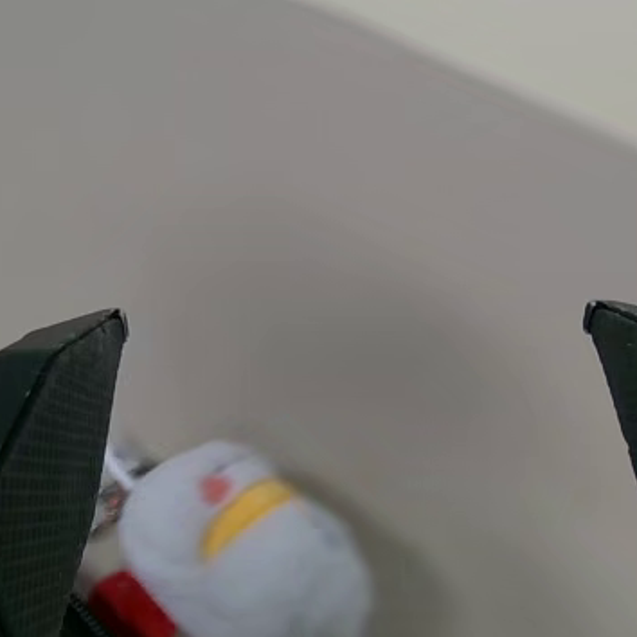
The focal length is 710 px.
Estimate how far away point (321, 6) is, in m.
0.499
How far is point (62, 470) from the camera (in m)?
0.078
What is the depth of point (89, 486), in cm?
8.9
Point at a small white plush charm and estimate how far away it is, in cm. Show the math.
Pixel: (251, 565)
Opposite edges: (188, 633), (312, 503)
Size in the image = √((312 − 188)² + (633 − 503)²) = 180 px
Actual size ≈ 4.8 cm
Distance = focal length × actual size / size in the image = 710 × 4.8 / 180 = 18.9 cm
